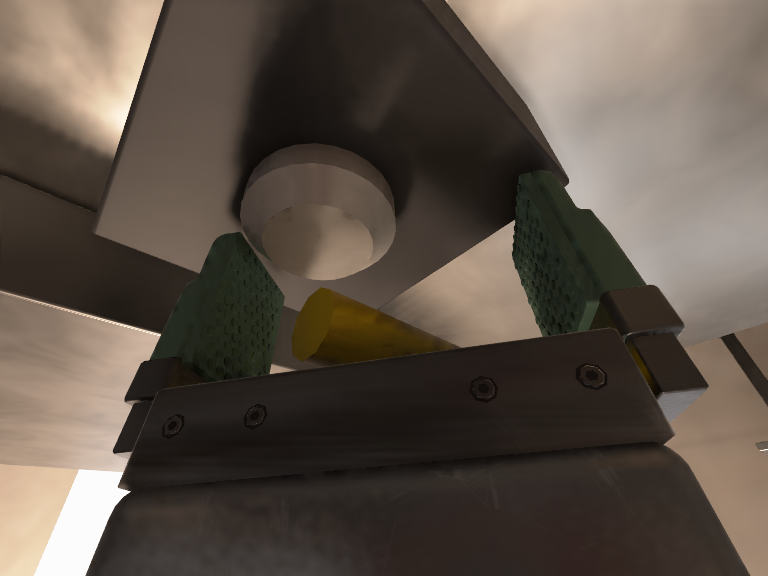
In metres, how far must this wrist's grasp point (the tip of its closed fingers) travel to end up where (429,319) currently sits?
0.177

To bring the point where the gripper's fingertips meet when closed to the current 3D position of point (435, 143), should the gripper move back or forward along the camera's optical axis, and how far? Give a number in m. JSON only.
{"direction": "back", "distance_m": 0.024}

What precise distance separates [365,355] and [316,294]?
2.3 centimetres

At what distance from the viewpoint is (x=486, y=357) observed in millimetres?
65

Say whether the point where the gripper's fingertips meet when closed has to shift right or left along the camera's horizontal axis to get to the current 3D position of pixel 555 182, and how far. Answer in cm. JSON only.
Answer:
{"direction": "right", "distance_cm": 5.1}

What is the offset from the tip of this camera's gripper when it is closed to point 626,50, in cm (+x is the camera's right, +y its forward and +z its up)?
(9.6, 0.7, 7.8)

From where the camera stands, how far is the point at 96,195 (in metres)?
0.182

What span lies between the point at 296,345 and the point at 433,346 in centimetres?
4.3

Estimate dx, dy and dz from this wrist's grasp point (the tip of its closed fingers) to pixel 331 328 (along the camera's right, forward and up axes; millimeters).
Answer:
(-13, -41, -27)

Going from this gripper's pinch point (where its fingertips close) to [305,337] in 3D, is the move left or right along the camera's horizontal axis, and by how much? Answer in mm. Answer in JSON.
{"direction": "left", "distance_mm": 22}

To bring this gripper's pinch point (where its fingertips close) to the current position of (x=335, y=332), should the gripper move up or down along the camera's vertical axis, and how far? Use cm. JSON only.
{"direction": "down", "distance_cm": 2.8}

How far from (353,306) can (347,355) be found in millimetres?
14

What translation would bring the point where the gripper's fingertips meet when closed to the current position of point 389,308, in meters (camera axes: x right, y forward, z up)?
(0.005, 0.151, -0.033)

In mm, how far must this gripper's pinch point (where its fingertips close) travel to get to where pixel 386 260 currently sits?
20

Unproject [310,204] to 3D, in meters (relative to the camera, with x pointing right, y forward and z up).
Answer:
(-0.021, 0.101, 0.024)

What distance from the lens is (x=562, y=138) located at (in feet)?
0.548

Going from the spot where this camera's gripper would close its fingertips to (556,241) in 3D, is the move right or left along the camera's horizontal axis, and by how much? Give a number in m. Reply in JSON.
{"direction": "right", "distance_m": 0.044}

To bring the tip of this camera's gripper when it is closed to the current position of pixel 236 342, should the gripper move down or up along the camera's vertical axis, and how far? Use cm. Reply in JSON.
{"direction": "down", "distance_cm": 3.3}

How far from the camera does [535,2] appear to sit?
0.407 feet

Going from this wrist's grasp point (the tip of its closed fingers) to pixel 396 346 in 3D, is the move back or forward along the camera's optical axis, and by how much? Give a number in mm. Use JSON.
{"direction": "back", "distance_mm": 28}
